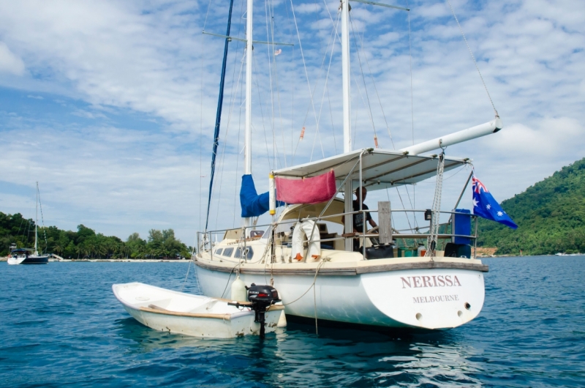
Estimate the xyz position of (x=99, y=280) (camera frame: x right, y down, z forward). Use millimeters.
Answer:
(-14805, 6577, 34219)

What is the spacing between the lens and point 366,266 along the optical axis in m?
8.11

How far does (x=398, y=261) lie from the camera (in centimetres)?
807

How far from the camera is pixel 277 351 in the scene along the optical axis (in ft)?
27.3

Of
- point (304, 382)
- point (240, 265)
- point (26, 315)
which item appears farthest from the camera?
point (26, 315)

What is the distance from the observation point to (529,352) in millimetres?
8188

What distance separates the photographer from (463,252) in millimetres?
9453

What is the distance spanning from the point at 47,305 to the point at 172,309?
680cm

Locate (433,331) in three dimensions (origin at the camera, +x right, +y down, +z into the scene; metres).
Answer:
(2.91, 2.84, 9.25)

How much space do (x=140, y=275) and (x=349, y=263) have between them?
3770cm

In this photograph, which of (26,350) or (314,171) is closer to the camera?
(26,350)

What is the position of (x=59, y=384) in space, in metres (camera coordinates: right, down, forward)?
(-3.48, 2.85, 6.69)

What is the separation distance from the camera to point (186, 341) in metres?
9.25

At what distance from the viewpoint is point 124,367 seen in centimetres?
762

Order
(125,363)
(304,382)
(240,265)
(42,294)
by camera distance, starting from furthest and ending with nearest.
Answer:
(42,294)
(240,265)
(125,363)
(304,382)

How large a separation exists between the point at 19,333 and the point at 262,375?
7.33 meters

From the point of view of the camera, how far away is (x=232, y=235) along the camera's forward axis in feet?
53.5

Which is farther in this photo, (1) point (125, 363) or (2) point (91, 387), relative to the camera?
(1) point (125, 363)

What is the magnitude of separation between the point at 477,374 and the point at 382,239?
2820 millimetres

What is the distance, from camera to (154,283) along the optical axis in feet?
98.2

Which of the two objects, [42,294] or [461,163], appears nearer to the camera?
[461,163]

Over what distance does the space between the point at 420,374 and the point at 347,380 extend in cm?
112

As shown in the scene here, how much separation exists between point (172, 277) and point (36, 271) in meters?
20.8
